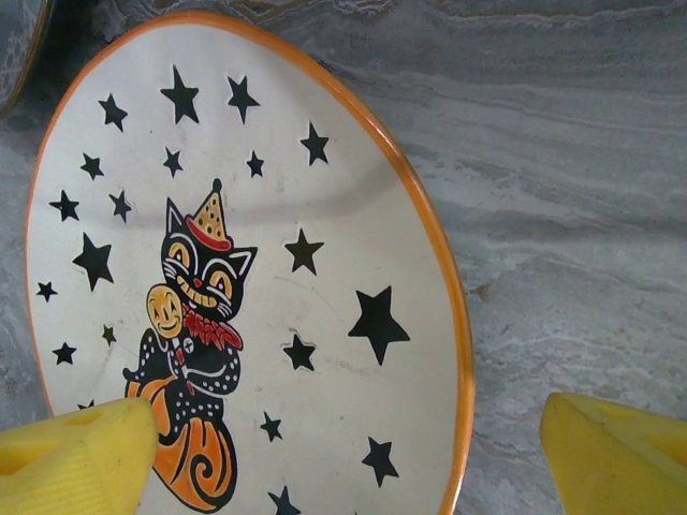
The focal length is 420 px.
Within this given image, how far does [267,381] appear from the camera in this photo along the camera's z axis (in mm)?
148

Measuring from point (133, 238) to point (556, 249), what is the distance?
0.537 feet

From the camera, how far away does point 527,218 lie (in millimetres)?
106

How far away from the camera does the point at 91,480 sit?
2.86 inches

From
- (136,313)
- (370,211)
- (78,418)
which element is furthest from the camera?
(136,313)

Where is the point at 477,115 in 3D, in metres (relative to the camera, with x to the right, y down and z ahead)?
(0.035, -0.038, 0.110)

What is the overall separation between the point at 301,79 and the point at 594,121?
0.236 feet

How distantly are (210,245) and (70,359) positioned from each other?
0.12 m

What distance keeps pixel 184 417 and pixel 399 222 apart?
0.14m

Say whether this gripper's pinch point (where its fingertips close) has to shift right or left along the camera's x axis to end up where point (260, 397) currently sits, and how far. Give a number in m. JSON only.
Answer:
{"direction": "left", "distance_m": 0.032}

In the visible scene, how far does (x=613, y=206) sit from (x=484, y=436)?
70 mm

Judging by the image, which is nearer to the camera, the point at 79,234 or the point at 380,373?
the point at 380,373

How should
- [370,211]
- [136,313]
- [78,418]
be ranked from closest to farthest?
[78,418] < [370,211] < [136,313]

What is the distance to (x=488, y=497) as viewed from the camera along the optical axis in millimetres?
119

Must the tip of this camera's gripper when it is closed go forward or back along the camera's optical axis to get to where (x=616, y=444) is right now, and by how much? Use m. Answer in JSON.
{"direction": "back", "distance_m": 0.023}

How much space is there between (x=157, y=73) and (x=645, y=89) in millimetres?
145

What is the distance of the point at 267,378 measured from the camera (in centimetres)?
14.7

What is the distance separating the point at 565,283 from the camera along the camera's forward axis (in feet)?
0.34

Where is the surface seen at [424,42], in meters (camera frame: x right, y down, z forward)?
(0.022, -0.060, 0.115)

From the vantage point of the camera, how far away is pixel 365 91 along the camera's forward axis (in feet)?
0.41

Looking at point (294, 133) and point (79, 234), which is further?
point (79, 234)

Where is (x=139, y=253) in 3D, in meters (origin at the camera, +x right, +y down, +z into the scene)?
(-0.089, -0.002, 0.181)

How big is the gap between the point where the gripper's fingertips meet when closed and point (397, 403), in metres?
0.03

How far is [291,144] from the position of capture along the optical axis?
0.403ft

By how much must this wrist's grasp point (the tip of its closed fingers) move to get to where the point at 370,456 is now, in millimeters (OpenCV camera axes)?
(7, 23, 29)

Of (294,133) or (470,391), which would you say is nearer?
(470,391)

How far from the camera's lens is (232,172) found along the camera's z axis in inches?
5.61
